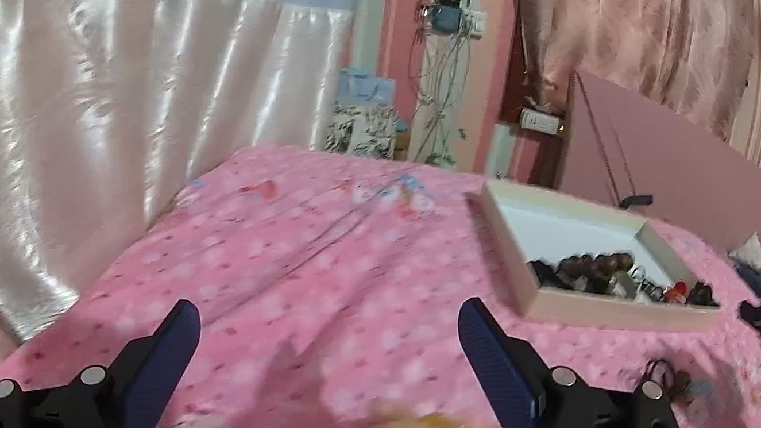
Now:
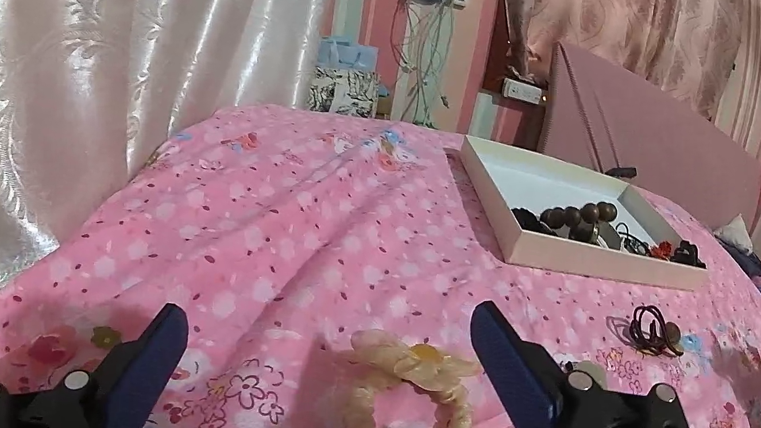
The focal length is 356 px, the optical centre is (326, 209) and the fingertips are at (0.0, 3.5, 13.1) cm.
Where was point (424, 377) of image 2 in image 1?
out of view
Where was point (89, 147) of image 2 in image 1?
[106, 203]
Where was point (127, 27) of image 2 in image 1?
[141, 82]
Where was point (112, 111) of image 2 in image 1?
[128, 167]
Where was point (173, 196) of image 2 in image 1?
[192, 252]
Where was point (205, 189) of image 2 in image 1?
[225, 246]
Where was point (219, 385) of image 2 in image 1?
out of view
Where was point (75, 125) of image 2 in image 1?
[91, 182]
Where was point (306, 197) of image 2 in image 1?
[324, 259]
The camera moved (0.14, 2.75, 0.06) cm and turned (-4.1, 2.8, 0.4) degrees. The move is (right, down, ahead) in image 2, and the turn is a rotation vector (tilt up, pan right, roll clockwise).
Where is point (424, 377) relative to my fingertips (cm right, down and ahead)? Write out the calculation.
In image 1: out of view, so can't triangulate
Depth ≈ 13.9 cm
Right of the camera ≈ 4.3 cm
Down from the camera ≈ 7.4 cm
From the fingertips = (right, down, depth) - fingertips = (4.3, 7.4, 13.9) - (0.0, 3.5, 13.1) = (4.3, 3.9, 0.8) cm
Between the fingers? no
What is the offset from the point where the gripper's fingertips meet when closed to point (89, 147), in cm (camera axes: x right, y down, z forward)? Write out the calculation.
In image 1: (106, 203)
Lens distortion: too large to triangulate
Depth ≈ 23.6 cm
Right of the camera ≈ -18.9 cm
Down from the camera ≈ -4.9 cm
From the fingertips = (right, down, depth) - fingertips = (-18.9, -4.9, 23.6) - (0.0, 3.5, 13.1) = (-18.9, -8.4, 10.5) cm
Between the fingers? no
